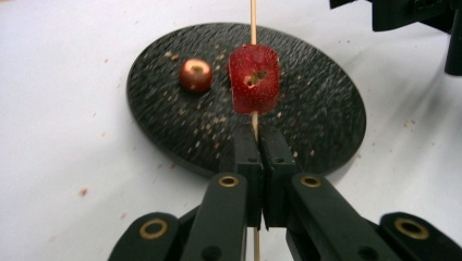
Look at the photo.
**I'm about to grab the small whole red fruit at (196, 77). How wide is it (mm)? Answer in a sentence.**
The small whole red fruit at (196, 77) is approximately 27 millimeters in width.

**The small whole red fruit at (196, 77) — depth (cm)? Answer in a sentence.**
In camera coordinates, the small whole red fruit at (196, 77) has a depth of 20.1 centimeters.

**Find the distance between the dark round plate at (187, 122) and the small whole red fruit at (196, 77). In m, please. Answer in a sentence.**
Measured in 3D, the distance from the dark round plate at (187, 122) to the small whole red fruit at (196, 77) is 0.042 meters.

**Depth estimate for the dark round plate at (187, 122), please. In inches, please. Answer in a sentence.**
The estimated depth of the dark round plate at (187, 122) from the camera is 7.3 inches.

